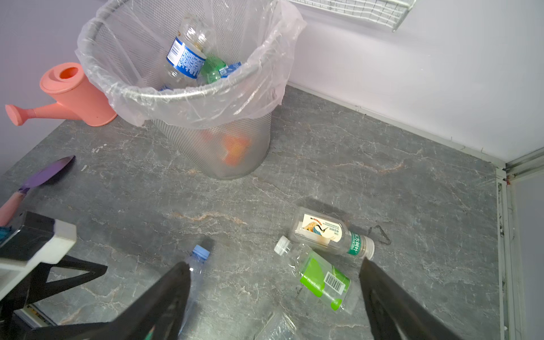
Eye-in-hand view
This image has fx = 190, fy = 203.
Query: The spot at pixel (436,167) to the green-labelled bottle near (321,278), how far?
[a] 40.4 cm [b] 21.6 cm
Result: a
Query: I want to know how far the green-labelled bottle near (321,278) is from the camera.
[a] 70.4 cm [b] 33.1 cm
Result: b
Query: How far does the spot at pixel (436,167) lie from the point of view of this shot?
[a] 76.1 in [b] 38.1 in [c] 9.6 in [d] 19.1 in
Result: d
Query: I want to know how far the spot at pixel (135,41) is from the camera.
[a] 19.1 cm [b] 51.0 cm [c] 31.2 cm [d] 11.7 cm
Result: c
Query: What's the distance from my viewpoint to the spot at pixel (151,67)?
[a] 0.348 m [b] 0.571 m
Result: a
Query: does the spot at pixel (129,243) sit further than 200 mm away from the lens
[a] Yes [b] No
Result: a
